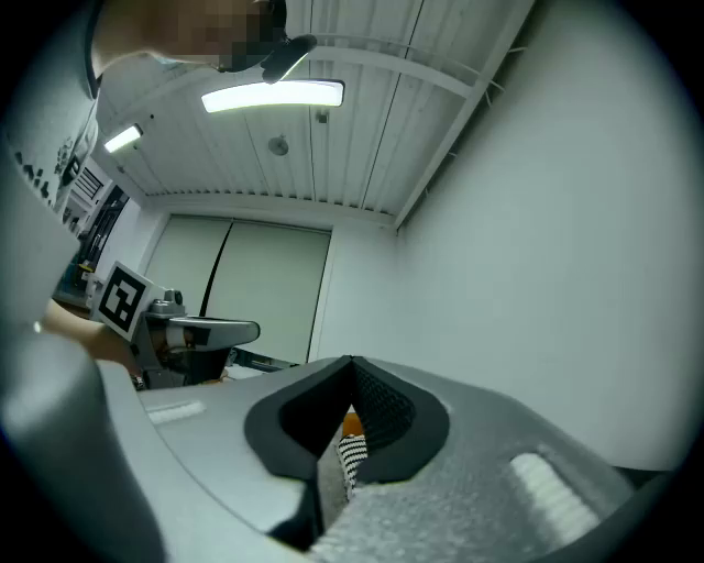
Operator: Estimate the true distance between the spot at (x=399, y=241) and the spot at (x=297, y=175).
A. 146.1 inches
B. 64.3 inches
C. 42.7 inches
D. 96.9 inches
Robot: B
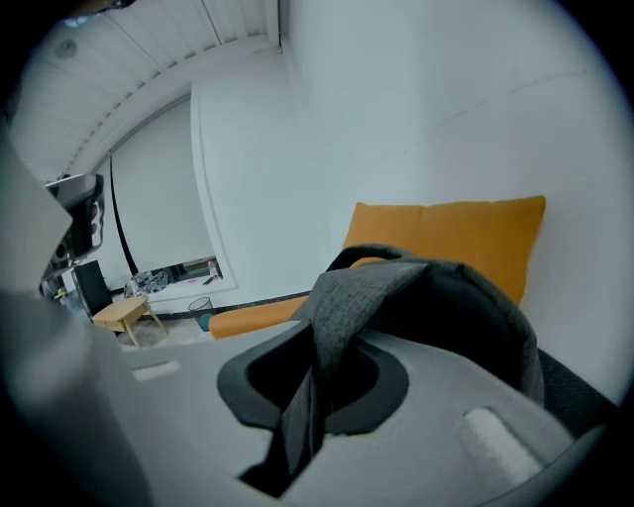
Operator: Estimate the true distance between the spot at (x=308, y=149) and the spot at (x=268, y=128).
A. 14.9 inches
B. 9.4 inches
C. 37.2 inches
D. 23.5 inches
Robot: A
